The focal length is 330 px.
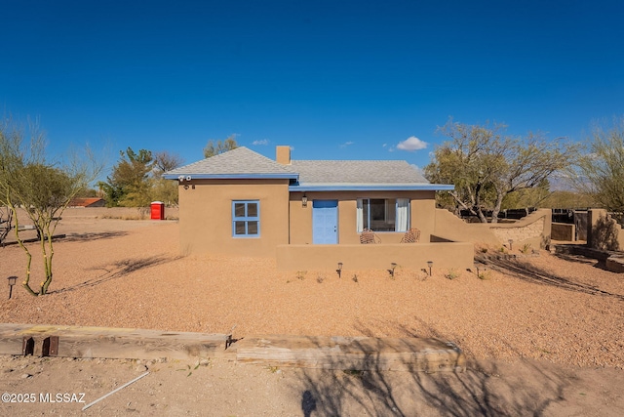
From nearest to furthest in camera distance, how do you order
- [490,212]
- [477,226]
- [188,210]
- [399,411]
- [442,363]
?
1. [399,411]
2. [442,363]
3. [188,210]
4. [477,226]
5. [490,212]

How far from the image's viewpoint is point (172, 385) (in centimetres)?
352

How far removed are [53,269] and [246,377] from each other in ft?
27.9

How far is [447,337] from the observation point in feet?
16.0

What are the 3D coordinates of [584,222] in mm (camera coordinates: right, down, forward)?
(12900, 646, 15547)

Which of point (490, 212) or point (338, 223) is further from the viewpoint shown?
point (490, 212)

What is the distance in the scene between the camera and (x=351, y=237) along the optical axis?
1250 cm

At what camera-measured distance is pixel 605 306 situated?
6.33 metres

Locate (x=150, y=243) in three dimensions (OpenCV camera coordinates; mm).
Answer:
(-7143, 1554, 14539)

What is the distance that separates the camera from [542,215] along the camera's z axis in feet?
44.6

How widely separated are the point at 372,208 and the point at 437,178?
9883 mm

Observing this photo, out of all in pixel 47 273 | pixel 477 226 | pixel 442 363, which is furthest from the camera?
pixel 477 226

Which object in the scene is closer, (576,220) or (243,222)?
(243,222)

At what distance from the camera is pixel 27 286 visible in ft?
20.6

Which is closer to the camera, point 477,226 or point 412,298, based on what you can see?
point 412,298

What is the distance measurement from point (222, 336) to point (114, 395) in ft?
4.01

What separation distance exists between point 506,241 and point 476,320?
30.9 ft

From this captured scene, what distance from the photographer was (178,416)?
3070mm

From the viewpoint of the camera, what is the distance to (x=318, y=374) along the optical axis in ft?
12.3

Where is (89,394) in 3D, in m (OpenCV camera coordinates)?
(-2.28, 1.90, 3.37)

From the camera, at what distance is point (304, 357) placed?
384cm

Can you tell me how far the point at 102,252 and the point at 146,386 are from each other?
10.7 m

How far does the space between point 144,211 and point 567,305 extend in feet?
116
